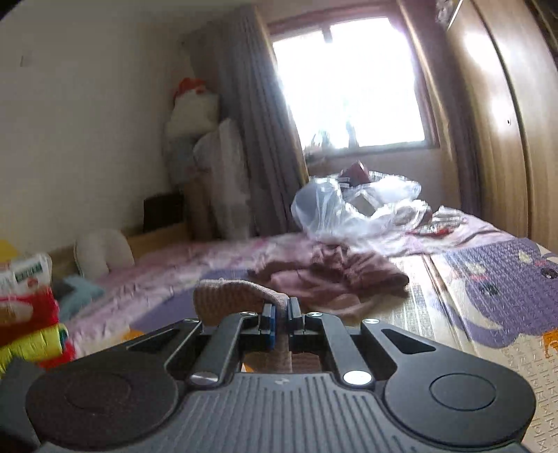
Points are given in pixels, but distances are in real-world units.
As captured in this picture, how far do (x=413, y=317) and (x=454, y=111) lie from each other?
1.789 m

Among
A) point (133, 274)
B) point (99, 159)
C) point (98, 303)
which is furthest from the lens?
point (99, 159)

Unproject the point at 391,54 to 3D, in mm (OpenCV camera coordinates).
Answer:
(952, -1619, 1681)

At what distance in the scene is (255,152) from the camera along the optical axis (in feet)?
6.052

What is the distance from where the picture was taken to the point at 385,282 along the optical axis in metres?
0.547

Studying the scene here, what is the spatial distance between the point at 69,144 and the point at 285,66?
6.311 ft

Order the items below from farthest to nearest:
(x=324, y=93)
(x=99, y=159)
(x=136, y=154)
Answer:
(x=324, y=93) > (x=136, y=154) > (x=99, y=159)

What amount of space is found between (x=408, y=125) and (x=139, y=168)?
85.92 inches

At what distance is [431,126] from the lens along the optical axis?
169.1 centimetres

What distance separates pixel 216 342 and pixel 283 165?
1.850m

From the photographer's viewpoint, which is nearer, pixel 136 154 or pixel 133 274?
pixel 133 274

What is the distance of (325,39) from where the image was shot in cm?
184.0

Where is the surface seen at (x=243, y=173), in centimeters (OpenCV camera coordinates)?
(-27.3, -48.7, 184.1)

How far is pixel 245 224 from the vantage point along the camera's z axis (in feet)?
5.961

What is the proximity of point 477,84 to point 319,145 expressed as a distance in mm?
1468

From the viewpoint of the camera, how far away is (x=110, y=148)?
147.6cm

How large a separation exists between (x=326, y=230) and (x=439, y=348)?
1229 millimetres

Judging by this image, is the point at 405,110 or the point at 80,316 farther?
the point at 405,110

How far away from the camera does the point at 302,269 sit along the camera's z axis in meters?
0.698

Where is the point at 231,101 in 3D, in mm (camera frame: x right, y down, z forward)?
(-418, -1158, 1928)

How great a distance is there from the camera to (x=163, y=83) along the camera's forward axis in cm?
191.3

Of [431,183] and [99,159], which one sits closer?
[99,159]

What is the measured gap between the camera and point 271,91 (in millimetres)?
1778
